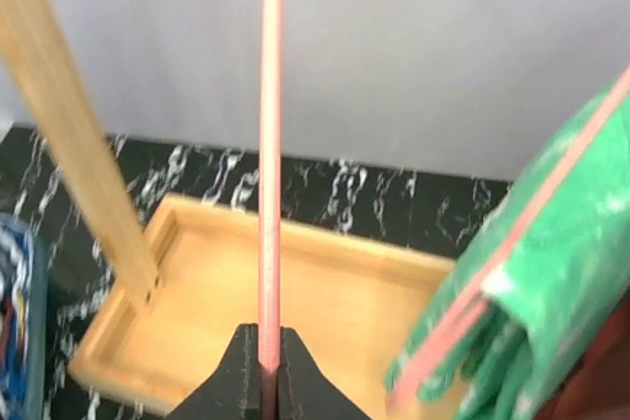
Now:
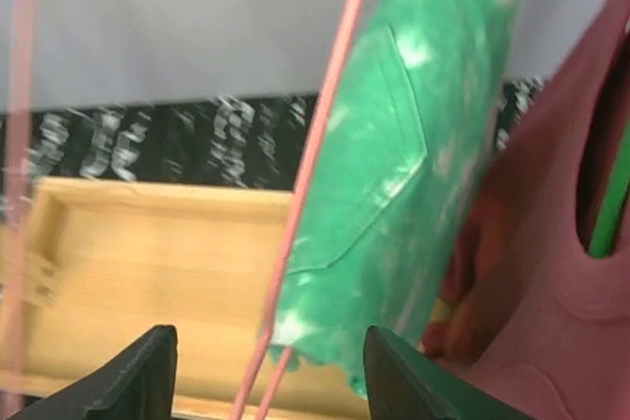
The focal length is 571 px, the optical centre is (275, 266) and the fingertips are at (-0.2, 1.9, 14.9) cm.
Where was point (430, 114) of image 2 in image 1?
out of view
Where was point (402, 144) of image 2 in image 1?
out of view
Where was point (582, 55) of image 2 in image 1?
out of view
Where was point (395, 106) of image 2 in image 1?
out of view
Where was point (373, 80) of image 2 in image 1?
[612, 121]
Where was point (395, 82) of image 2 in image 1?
out of view
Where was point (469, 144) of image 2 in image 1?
out of view
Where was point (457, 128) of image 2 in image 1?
out of view
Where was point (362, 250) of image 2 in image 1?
[575, 244]
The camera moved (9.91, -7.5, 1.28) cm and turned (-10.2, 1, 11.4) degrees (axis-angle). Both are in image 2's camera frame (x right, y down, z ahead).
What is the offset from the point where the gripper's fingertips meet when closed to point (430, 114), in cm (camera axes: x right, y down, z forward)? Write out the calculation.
Match in image 1: out of view, so can't triangulate
Depth ≈ 25.7 cm
Right of the camera = (x − centre x) × depth / focal length = (430 − 275) × 25.7 / 571 = 7.0 cm
Down from the camera = (y − centre y) × depth / focal length = (114 − 266) × 25.7 / 571 = -6.8 cm
From the fingertips = (right, down, depth) − fingertips = (7.0, -6.8, 25.7) − (-0.2, 1.9, 14.9) = (7.2, -8.7, 10.8) cm
Between the fingers? no
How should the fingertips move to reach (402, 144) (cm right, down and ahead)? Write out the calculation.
Match in image 1: out of view, so can't triangulate
Depth ≈ 25.1 cm
Right of the camera = (x − centre x) × depth / focal length = (402 − 275) × 25.1 / 571 = 5.6 cm
Down from the camera = (y − centre y) × depth / focal length = (144 − 266) × 25.1 / 571 = -5.4 cm
From the fingertips = (right, down, depth) − fingertips = (5.6, -5.4, 25.1) − (-0.2, 1.9, 14.9) = (5.8, -7.3, 10.2) cm
Between the fingers? no
